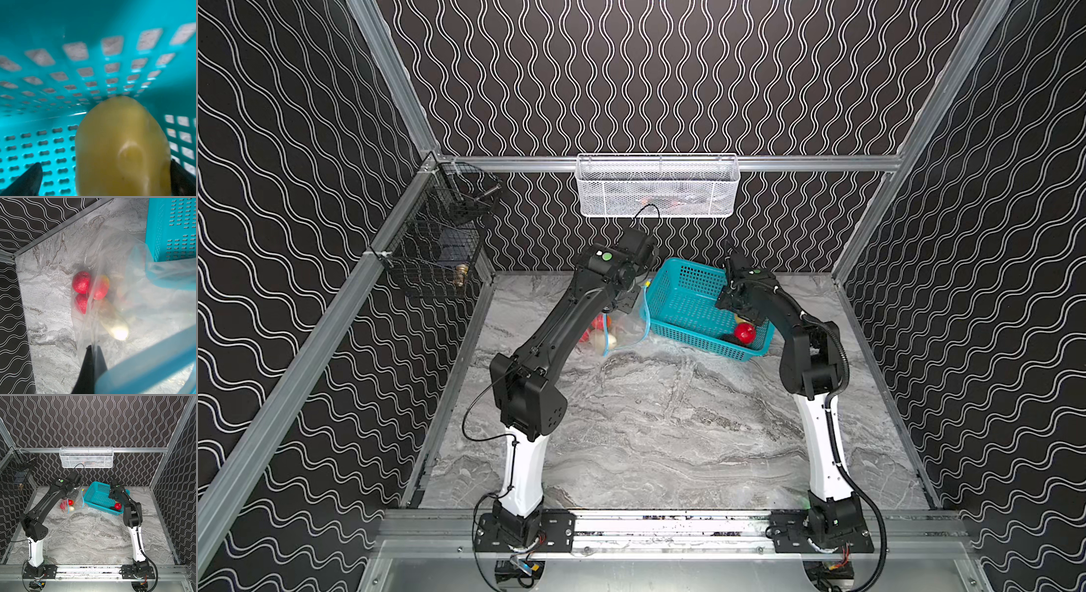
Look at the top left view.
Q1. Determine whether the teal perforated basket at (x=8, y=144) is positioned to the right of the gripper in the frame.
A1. No

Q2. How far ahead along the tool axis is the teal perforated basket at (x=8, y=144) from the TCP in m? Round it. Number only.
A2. 0.03

